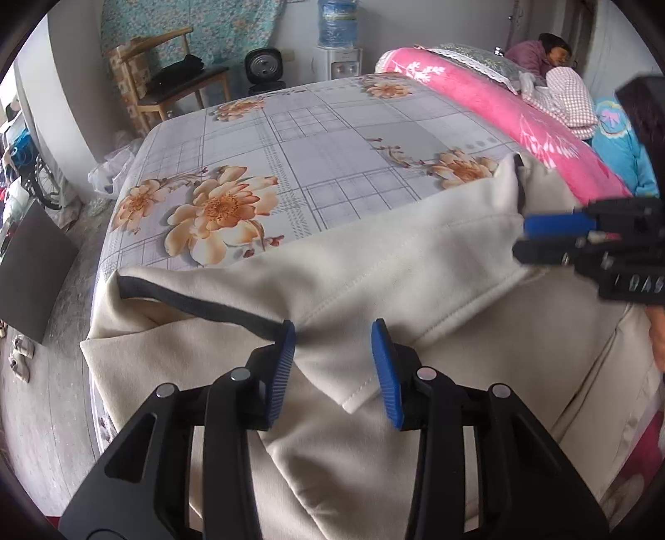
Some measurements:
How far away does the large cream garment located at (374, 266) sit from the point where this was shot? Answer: 14.2 cm
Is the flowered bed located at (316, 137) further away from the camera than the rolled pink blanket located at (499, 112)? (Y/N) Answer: N
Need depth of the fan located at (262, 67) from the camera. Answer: 119.7 cm
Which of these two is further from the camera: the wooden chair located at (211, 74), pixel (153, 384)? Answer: The wooden chair located at (211, 74)
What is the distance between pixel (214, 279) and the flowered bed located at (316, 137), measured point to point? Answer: 23.5 cm
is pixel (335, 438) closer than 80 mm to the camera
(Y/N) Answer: N
